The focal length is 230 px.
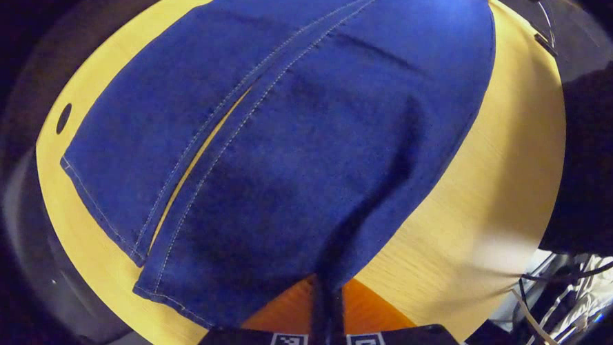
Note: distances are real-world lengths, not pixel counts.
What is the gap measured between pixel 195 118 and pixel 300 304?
0.148 m

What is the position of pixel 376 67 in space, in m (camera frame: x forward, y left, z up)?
(0.145, -0.052, 0.092)

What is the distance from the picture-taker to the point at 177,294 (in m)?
0.124

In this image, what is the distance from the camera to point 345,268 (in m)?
0.124

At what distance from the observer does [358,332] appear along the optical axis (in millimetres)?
62

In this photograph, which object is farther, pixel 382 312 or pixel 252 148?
pixel 252 148

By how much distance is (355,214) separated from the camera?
134mm

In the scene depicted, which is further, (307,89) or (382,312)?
(307,89)

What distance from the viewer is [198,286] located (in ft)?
0.413

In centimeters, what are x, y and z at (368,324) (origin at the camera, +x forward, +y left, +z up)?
(6.7, -2.3, -7.0)

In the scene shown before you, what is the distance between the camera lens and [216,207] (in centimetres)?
13.4

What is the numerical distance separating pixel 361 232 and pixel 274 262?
6.0cm

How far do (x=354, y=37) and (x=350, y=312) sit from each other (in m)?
0.211

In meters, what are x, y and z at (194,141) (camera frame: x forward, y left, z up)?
(0.139, 0.079, 0.025)

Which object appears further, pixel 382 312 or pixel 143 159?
pixel 143 159

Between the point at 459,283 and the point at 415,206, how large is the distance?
98mm

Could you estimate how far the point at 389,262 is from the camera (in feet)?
0.448

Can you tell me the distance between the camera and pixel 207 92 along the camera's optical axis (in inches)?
5.57

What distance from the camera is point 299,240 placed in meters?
0.132

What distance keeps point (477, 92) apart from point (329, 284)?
224 mm

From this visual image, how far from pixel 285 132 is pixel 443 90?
0.135 meters
